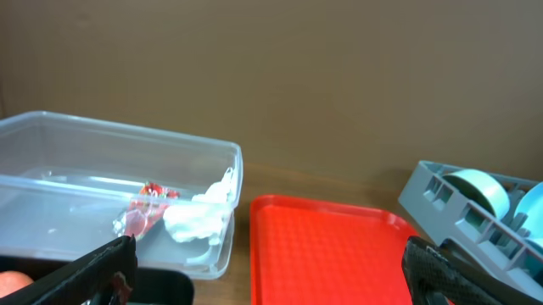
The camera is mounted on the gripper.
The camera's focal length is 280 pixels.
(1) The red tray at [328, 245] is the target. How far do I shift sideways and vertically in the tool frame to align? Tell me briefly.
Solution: It's 88 mm right and 242 mm down.
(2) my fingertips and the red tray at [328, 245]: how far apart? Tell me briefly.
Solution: Distance from the fingertips to the red tray: 358 mm.
